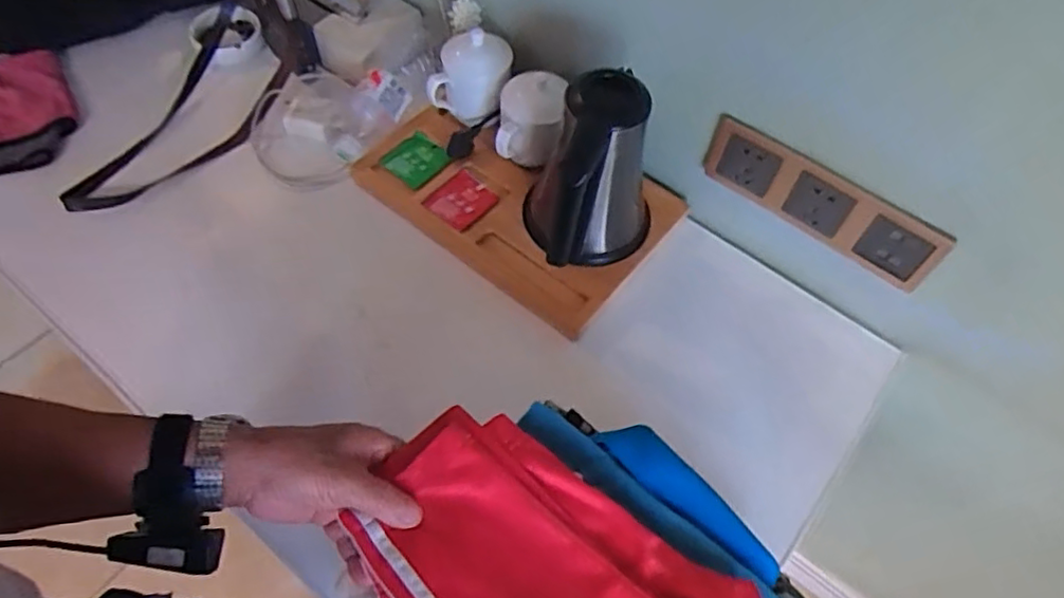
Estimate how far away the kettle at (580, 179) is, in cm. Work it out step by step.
Opposite edges: (588, 70), (585, 266)
Physical span ≈ 21.8 cm
Span in the image = √((588 - 585)² + (266 - 70)²) = 196 px
Focal length ≈ 680 px
Depth = focal length × physical span / span in the image = 680 × 21.8 / 196 = 75.6 cm
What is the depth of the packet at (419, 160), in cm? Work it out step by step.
Opposite edges: (395, 177), (436, 143)
Physical span ≈ 6.8 cm
Span in the image = √((436 - 395)² + (177 - 143)²) = 53 px
Depth = focal length × physical span / span in the image = 680 × 6.8 / 53 = 87.2 cm
